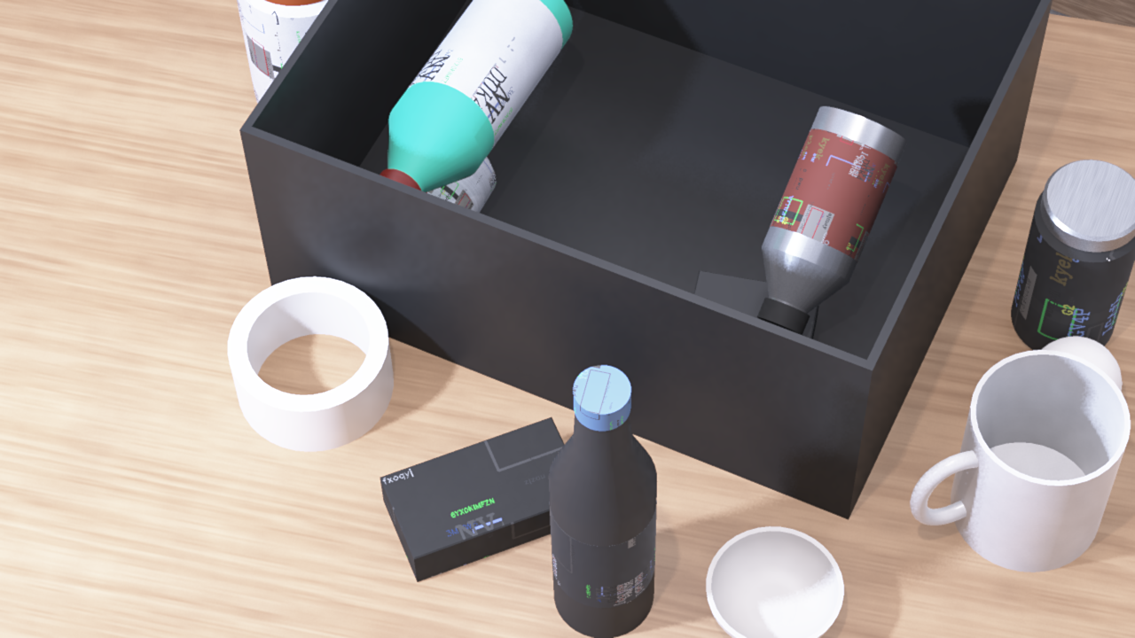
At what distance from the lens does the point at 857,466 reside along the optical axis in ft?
4.835

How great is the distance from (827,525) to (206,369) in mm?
404

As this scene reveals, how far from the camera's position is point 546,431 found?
1526 mm

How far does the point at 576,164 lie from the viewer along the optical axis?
1672 mm

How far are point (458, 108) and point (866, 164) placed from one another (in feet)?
0.824

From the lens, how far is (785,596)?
1492mm

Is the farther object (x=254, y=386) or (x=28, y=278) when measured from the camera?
(x=28, y=278)

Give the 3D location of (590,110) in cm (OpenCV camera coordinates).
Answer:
(1.6, -14.1, 169.7)

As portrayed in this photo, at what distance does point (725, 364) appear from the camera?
144.6 cm

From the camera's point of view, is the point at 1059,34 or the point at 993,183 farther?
the point at 1059,34

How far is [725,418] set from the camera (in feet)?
4.902

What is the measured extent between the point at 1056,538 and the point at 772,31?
0.406 metres

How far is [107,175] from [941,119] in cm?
55.6

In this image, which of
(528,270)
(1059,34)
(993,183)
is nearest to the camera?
(528,270)

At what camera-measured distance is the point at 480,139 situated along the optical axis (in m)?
1.548

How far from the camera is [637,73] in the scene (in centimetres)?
171.4

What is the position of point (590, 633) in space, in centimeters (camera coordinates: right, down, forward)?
(1.3, 18.5, 147.9)

